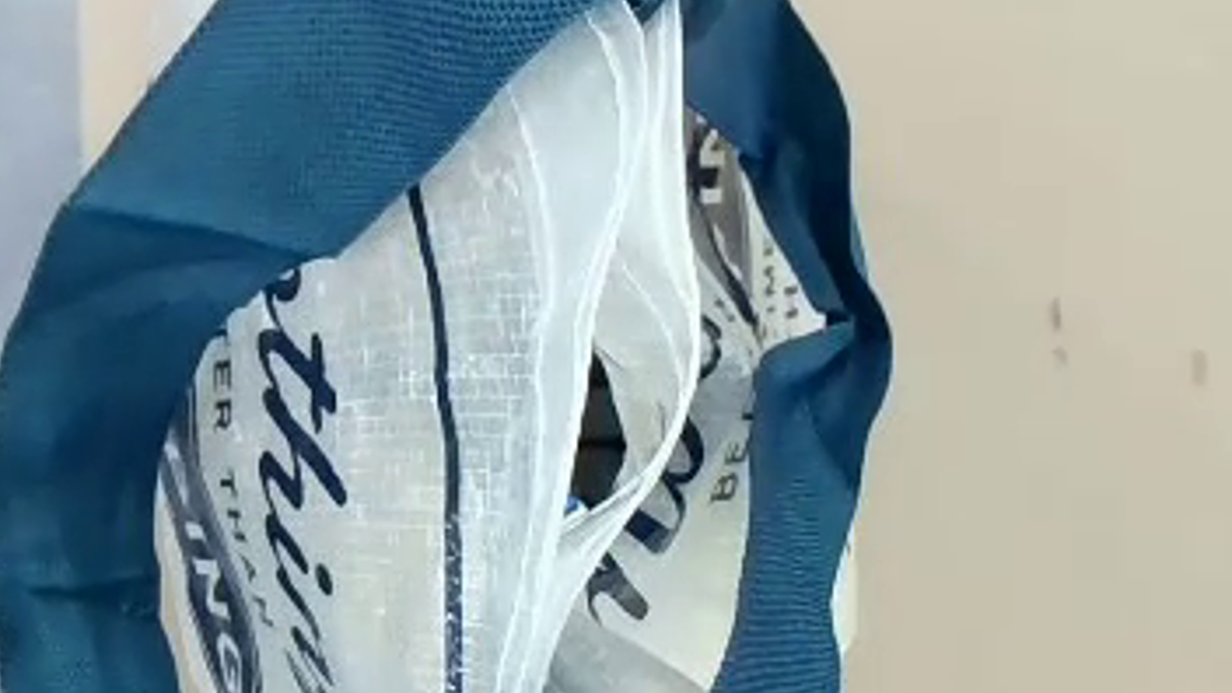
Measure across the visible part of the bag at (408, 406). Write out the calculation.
Physical size ≈ 10.8 cm
Opposite edges: (10, 343), (860, 479)
Apparent size = √((860 − 10)² + (479 − 343)²) = 861 px
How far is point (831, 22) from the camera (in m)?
0.383
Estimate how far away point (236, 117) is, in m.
0.125
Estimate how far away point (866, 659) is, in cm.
42.1
